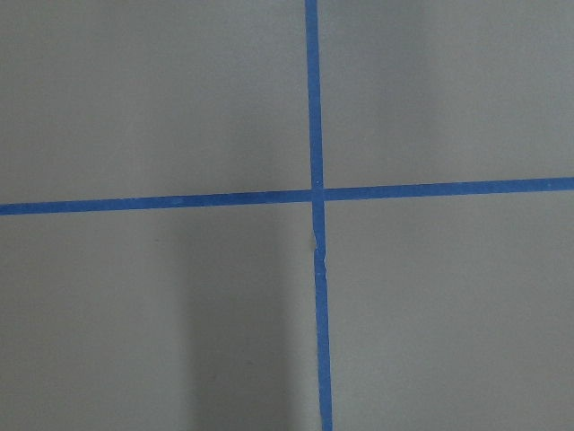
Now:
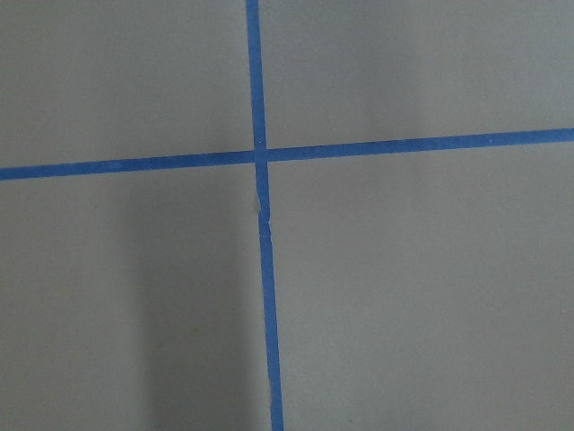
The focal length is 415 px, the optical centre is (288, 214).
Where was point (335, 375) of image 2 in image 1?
[387, 415]
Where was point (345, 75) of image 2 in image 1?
[403, 119]
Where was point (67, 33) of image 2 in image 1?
[137, 76]
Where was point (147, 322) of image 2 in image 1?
[202, 354]
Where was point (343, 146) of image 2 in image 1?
[400, 188]
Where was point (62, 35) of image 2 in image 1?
[132, 77]
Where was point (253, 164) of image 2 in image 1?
[310, 203]
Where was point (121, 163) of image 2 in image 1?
[183, 199]
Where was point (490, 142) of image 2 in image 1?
[548, 186]
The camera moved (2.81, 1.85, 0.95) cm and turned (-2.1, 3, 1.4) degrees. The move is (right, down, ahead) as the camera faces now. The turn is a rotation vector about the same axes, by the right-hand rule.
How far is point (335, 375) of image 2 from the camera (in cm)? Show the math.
Same point in image 1: (387, 415)
Lens distortion: small
Without the rotation = (387, 415) rotated by (2.1, -3, -1.4) degrees = (367, 392)
Parallax in x = 367 − 335 = 32 px
Pixels from centre = 367 − 288 = 79 px
Depth = (focal length × move right − pixels from centre × move ahead) / parallax = (415 × 2.81 − 79 × 0.95) / 32 = (1166.15 − 75.05) / 32 = 1091.1 / 32 = 34.1 cm
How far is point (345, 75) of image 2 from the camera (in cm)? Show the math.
Same point in image 1: (403, 119)
Lens distortion: small
Without the rotation = (403, 119) rotated by (2.1, -3, -1.4) degrees = (378, 102)
Parallax in x = 378 − 345 = 33 px
Pixels from centre = 378 − 288 = 90 px
Depth = (focal length × move right − pixels from centre × move ahead) / parallax = (415 × 2.81 − 90 × 0.95) / 33 = (1166.15 − 85.5) / 33 = 1080.65 / 33 = 32.7 cm
